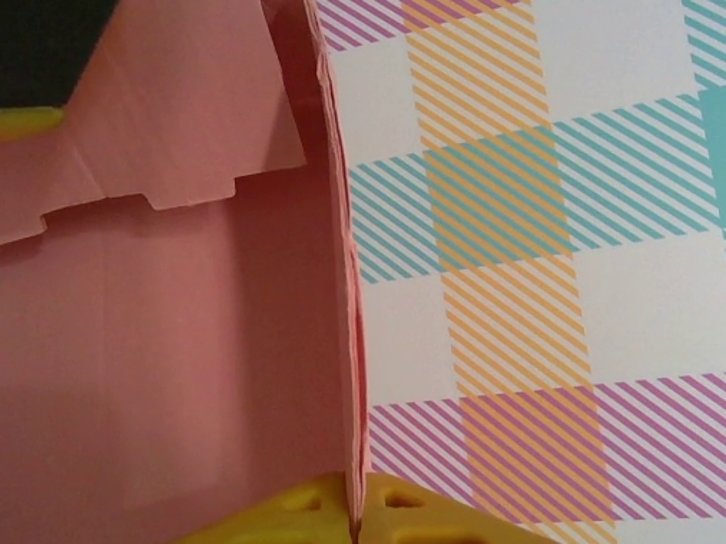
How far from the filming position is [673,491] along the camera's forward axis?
343mm

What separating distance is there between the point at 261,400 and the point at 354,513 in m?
0.056

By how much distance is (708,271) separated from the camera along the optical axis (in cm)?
34.5

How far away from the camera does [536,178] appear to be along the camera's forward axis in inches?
14.81

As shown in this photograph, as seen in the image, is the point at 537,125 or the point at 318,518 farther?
the point at 537,125

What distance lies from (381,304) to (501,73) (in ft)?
0.578

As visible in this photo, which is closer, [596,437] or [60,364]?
[60,364]

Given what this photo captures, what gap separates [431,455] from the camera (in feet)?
1.259

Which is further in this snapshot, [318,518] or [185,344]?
[185,344]

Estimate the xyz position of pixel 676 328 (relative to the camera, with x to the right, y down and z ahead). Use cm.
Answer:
(19.3, 3.5, 34.8)

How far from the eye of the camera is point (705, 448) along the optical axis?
0.340 meters

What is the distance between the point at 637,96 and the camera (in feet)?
1.188

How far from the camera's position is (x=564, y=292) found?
1.206 feet

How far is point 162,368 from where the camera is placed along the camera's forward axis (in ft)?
0.413

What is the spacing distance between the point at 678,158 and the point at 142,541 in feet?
1.185

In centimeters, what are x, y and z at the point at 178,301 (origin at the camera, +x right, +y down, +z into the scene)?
(-4.3, 0.7, 12.8)

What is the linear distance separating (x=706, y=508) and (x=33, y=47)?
0.404 metres
